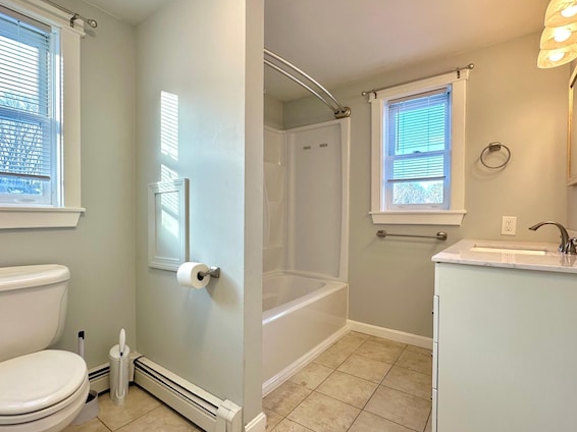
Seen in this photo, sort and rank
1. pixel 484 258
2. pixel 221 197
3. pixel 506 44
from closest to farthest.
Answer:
pixel 484 258
pixel 221 197
pixel 506 44

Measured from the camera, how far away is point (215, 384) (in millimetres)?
1412

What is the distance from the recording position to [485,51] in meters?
2.16

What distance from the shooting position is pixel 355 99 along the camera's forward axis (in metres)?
2.72

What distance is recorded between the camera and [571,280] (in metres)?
0.97

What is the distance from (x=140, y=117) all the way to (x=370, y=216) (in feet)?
6.49

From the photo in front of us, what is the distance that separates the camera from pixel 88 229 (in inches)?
64.8

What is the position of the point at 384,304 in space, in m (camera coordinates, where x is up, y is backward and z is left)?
(-0.78, -2.57, -0.85)

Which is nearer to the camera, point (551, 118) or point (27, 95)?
point (27, 95)

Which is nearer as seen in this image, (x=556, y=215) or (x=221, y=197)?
(x=221, y=197)

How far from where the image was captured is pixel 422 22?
1898mm

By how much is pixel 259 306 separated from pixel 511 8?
7.34ft

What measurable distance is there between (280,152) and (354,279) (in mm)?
1530

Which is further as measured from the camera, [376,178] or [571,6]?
[376,178]

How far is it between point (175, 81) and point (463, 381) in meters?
1.97

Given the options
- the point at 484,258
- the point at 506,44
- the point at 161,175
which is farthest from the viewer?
the point at 506,44

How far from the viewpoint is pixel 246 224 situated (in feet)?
4.34

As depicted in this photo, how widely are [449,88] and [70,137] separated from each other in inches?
103

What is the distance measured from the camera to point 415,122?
248 centimetres

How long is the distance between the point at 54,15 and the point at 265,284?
249 cm

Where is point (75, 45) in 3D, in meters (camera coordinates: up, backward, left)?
(0.95, -1.57, 1.19)

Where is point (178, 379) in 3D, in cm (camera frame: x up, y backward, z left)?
(-91, -155, 61)

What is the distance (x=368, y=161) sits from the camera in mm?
2641
